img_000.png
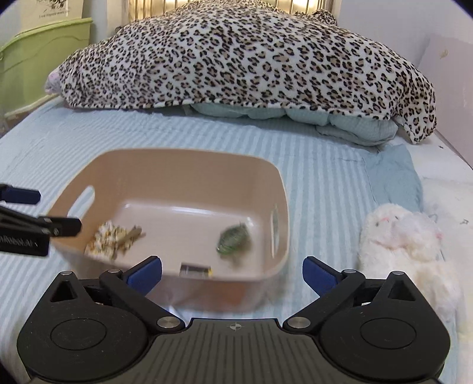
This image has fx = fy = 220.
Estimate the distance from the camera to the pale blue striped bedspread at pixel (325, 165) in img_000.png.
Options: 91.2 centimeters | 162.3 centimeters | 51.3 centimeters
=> 51.3 centimeters
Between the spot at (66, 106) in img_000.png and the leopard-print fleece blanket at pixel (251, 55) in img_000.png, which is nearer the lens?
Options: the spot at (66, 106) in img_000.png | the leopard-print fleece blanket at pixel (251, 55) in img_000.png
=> the leopard-print fleece blanket at pixel (251, 55) in img_000.png
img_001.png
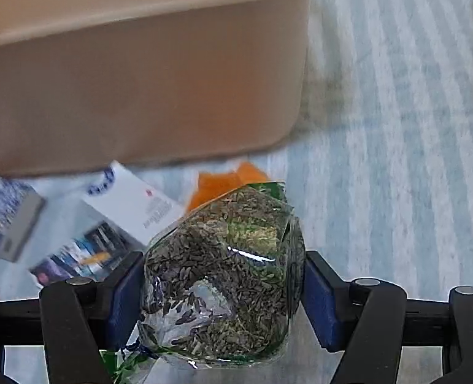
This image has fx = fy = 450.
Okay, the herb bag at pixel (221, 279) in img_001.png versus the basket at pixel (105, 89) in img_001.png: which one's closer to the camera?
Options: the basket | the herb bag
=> the herb bag
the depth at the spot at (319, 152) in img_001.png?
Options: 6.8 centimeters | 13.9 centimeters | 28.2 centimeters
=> 28.2 centimeters
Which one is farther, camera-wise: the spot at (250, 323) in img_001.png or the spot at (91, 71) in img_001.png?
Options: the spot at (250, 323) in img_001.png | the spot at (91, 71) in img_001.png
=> the spot at (91, 71) in img_001.png
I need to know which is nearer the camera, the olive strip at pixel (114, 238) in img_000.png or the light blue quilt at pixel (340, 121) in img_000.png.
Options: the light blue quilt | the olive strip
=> the olive strip
